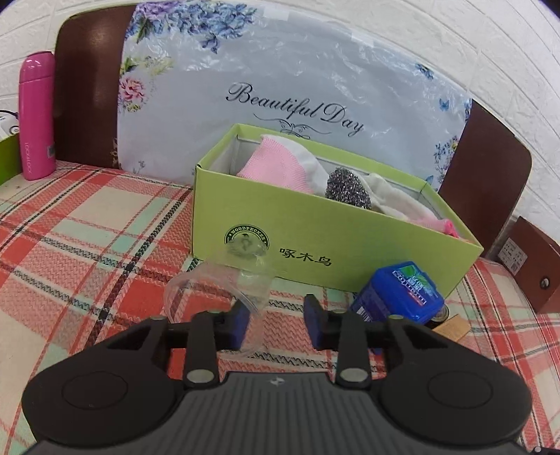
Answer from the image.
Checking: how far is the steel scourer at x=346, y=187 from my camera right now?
22.8 cm.

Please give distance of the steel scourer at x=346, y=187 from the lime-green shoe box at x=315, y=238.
6.3 cm.

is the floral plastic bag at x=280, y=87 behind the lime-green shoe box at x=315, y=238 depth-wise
Yep.

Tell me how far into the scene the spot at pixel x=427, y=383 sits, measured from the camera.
5.2 cm.

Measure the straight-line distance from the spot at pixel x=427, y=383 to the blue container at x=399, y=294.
13.2 cm.

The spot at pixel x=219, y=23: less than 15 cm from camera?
Nope.

